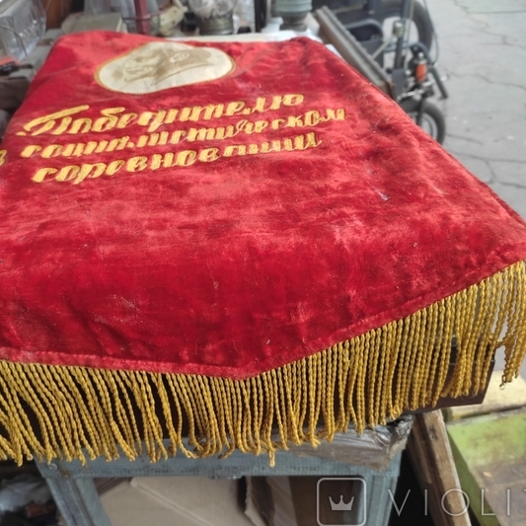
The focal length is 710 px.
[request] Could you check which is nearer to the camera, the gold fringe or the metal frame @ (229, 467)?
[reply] the gold fringe
